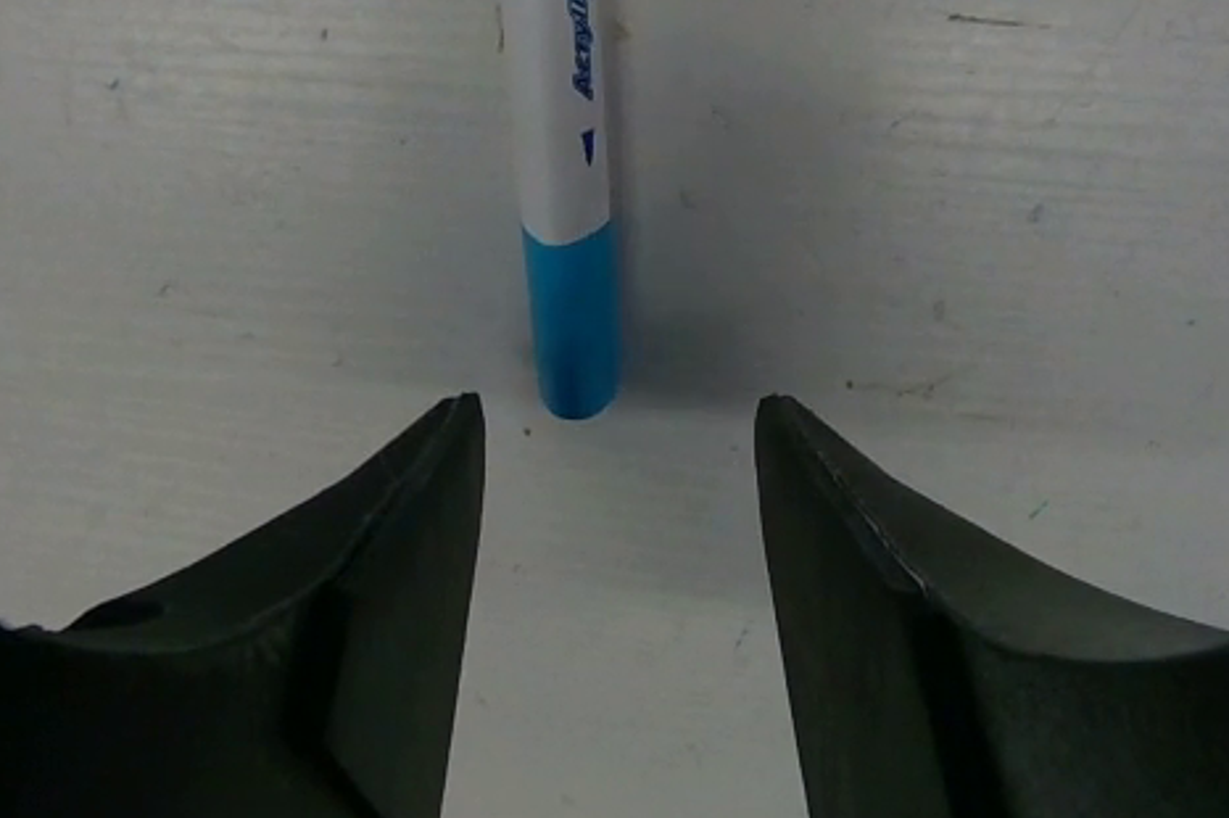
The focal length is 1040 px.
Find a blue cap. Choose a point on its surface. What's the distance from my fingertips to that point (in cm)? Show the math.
Where the fingertips would meet: pixel (618, 381), depth ~ 14.9 cm
Blue cap: pixel (573, 278), depth ~ 14.9 cm
Forward = object depth - fingertip depth = 14.9 - 14.9 = 0.0 cm
Right of the fingertips ~ -0.6 cm
Down from the fingertips ~ -1.5 cm
Straight-line distance = sqrt(forward**2 + right**2 + down**2) = sqrt(0.0**2 + (-0.6)**2 + (-1.5)**2) = 1.6 cm
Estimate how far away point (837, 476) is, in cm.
11.3
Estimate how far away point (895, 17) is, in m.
0.137
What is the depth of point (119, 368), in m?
0.172
